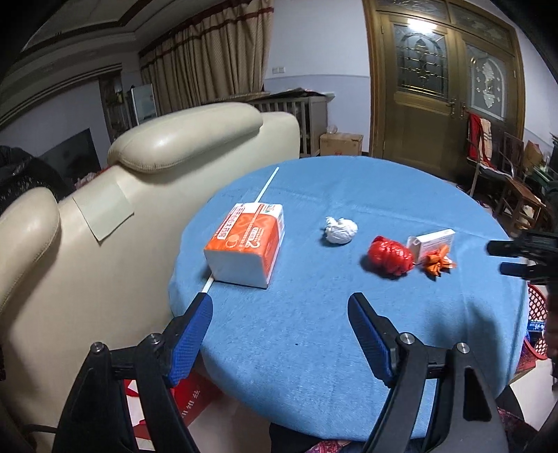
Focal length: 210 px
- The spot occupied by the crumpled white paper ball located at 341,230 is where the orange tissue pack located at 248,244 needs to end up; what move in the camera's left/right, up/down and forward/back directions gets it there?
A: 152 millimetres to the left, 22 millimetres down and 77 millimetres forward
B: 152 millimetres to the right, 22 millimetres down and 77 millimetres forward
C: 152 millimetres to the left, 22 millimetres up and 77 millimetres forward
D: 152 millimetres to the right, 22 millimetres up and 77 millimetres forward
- D
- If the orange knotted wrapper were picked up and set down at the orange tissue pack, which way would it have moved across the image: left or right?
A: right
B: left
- B
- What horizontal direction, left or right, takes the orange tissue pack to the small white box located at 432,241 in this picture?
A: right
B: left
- A
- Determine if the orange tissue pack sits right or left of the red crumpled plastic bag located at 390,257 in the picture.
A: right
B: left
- B
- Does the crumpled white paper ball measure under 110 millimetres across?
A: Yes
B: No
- A
